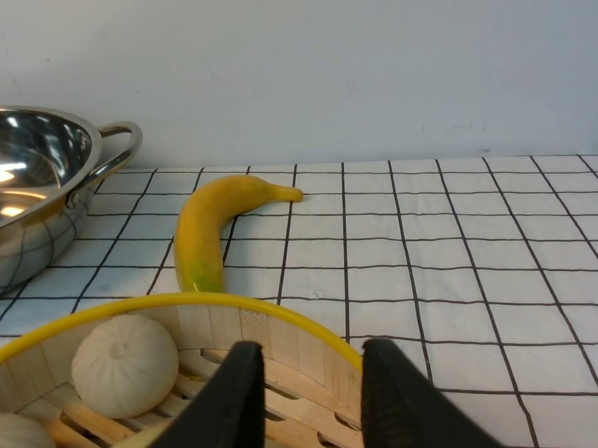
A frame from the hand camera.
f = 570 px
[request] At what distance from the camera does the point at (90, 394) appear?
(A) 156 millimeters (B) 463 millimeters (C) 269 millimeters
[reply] (C)
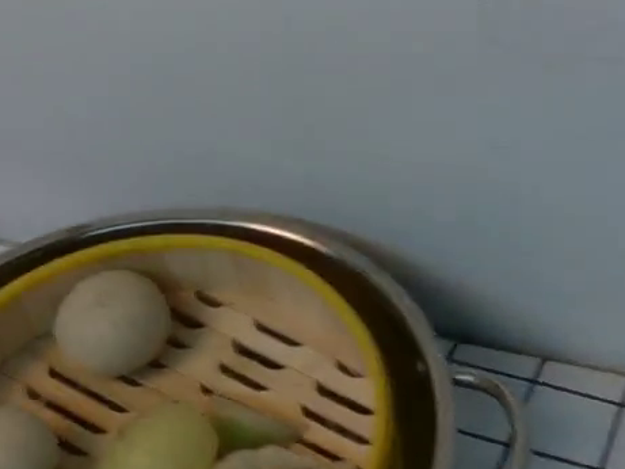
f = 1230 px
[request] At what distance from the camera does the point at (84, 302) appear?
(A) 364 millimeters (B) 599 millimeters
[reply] (B)
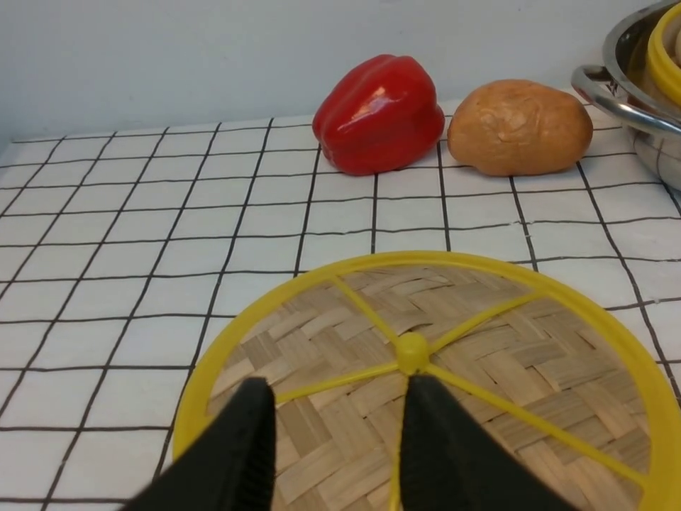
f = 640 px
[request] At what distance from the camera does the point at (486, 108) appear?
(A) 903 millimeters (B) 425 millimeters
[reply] (B)
